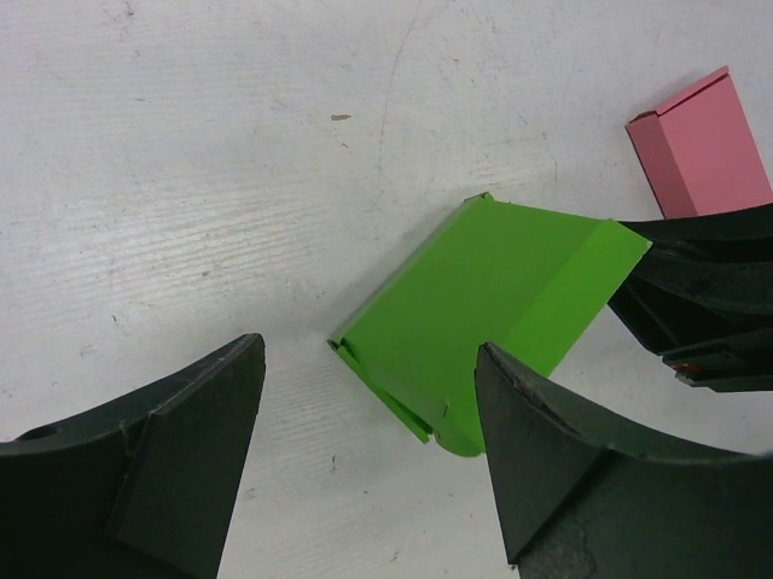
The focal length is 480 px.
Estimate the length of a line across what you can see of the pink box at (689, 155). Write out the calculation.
Real size ≈ 9.0 cm
Edges: (645, 172), (752, 133)
Size in the image = √((752 - 645)² + (172 - 133)²) = 114 px
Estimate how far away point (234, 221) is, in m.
0.270
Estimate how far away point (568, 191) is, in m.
0.339
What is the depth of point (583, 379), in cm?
34.5
